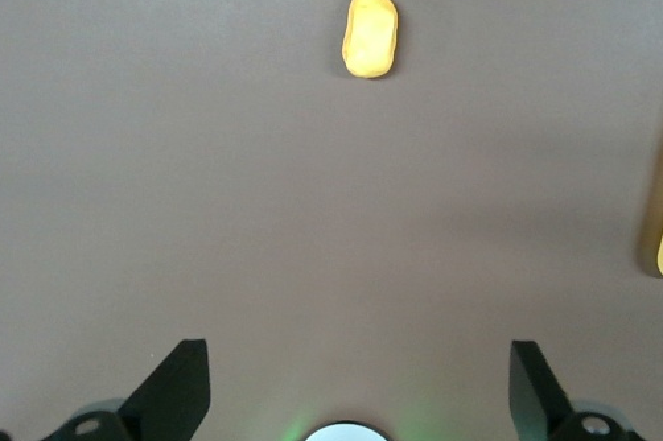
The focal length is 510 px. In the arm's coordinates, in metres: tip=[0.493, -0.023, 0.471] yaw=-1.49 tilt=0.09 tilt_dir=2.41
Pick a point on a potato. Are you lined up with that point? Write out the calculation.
Potato: at (369, 33)
Spot straight below the gripper: (410, 173)
Error right in the picture ≈ -0.039 m
Error up in the picture ≈ 0.160 m
Picture right, in the arm's axes = (cos(yaw), sin(yaw)) = (cos(-1.49), sin(-1.49)) = (0.081, -0.997)
Picture up, in the arm's axes = (-sin(yaw), cos(yaw)) = (0.997, 0.081)
Move = error right * picture right + error up * picture up = -0.039 * (0.081, -0.997) + 0.160 * (0.997, 0.081) = (0.156, 0.052) m
New position = tip + move = (0.493, -0.023) + (0.156, 0.052) = (0.649, 0.029) m
Length of the move = sqrt(0.156^2 + 0.052^2) = 0.164 m
Lined up (within 0.02 m)? 0.164 >= 0.02, so no
